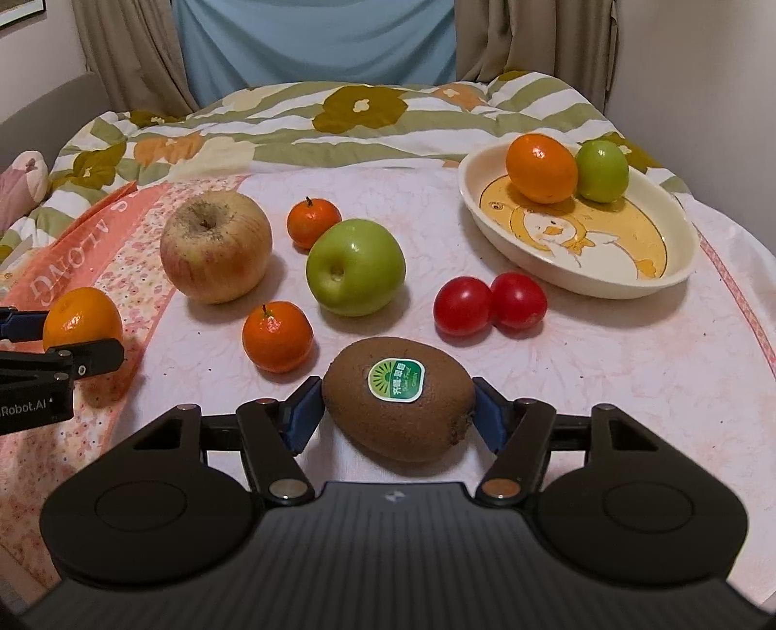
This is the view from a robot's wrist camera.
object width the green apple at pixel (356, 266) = 5.3 centimetres
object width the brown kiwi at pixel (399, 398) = 5.5 centimetres
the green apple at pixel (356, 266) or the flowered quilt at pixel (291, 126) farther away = the flowered quilt
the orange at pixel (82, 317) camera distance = 14.1 centimetres
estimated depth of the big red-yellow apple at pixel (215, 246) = 18.2 centimetres
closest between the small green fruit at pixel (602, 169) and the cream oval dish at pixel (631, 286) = the cream oval dish
